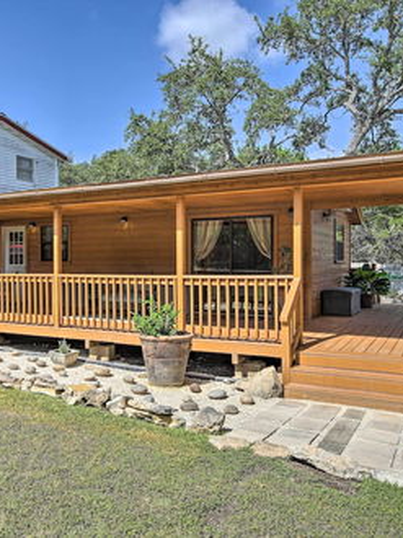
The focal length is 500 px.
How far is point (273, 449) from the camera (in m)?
3.846
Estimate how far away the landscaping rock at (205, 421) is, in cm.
439.8
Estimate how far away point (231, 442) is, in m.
4.021
